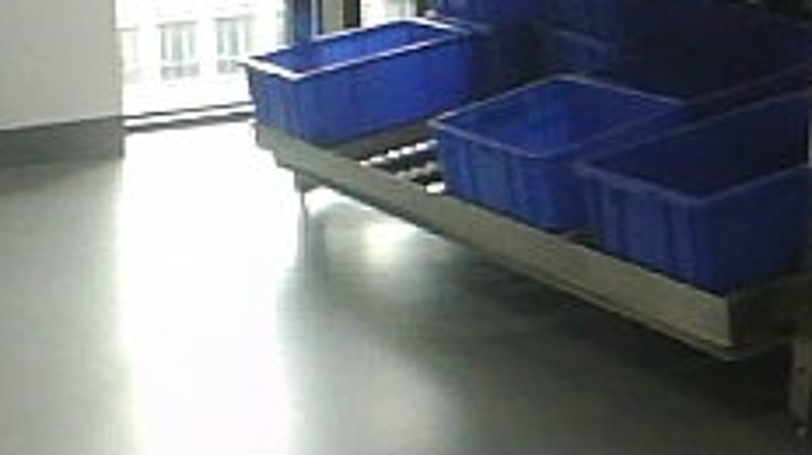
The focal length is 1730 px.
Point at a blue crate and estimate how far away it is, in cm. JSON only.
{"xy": [383, 75], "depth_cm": 369.9}
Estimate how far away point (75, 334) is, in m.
3.236
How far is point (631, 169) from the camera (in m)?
2.777
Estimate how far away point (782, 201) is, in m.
2.516
